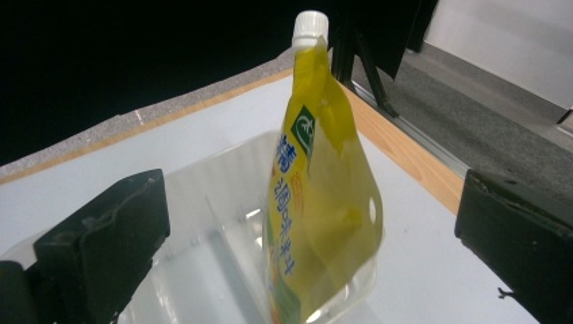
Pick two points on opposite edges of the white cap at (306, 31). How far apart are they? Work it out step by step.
Physical size ≈ 1.9 cm
Opposite edges: (293, 31), (327, 31)
Apparent size = 327 - 293 = 34 px
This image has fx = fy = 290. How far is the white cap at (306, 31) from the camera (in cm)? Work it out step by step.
Depth = focal length * physical size / apparent size = 290 * 1.9 / 34 = 16.2 cm
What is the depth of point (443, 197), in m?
0.335
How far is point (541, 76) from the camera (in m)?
1.236
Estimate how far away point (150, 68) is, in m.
1.119
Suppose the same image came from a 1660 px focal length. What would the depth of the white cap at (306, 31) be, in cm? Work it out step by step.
Depth = focal length * physical size / apparent size = 1660 * 1.9 / 34 = 92.8 cm
